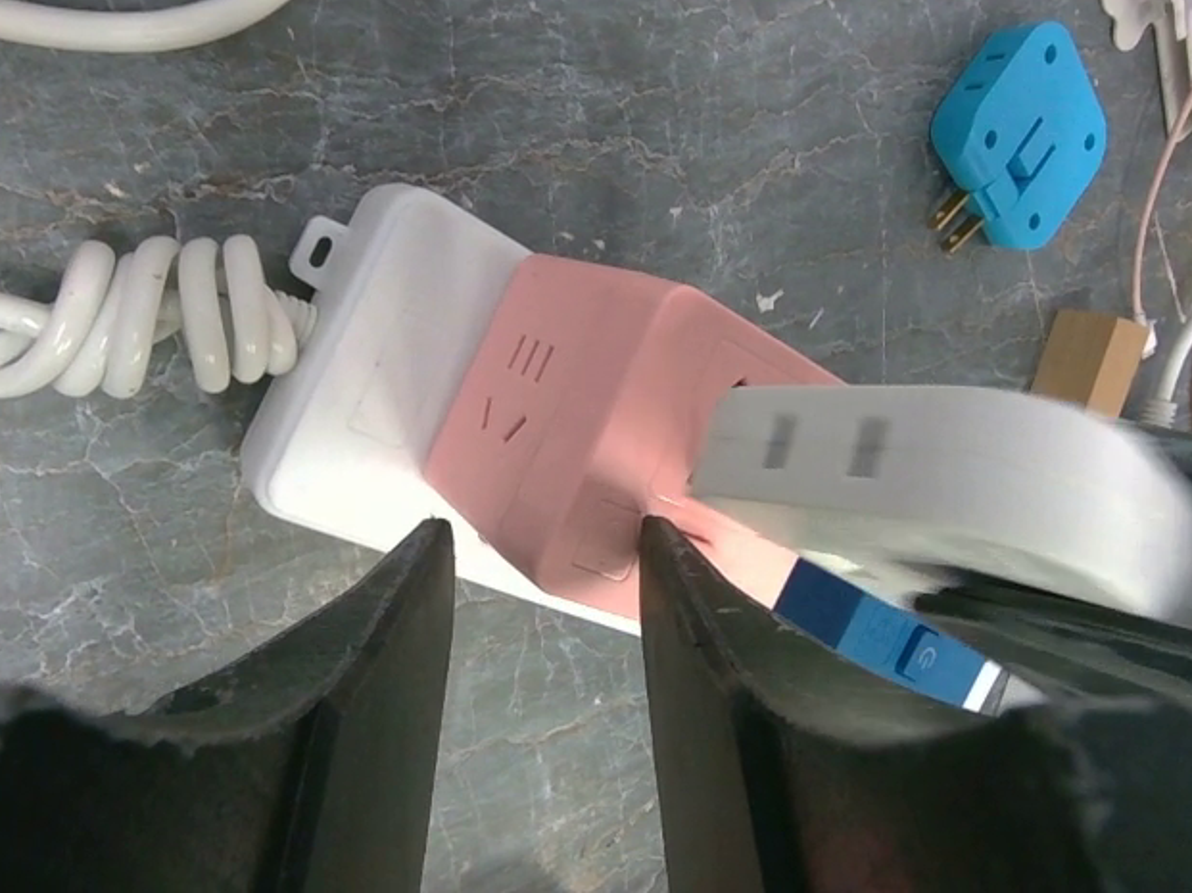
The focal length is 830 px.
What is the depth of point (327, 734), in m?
0.064
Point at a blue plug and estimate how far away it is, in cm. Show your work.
Pixel: (1016, 129)
Endpoints: (1018, 27), (1018, 248)
Size in pixels = 248 − 27 = 221 px
Real size ≈ 7.1 cm
Distance = focal length × real size ÷ size in pixels = 830 × 7.1 ÷ 221 = 26.7 cm
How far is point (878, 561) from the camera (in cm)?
11.0
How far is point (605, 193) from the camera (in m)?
0.227
